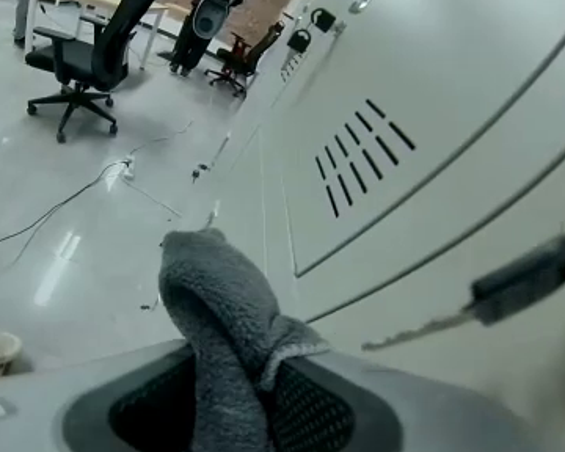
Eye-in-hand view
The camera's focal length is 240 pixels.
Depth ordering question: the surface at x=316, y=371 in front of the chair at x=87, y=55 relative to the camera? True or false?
true

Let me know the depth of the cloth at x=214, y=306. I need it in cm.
8.6 centimeters

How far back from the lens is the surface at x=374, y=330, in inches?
4.0 inches

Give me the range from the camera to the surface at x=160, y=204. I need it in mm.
1296 millimeters

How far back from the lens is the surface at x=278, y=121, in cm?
30.3 centimeters

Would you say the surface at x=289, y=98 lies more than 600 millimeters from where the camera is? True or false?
false

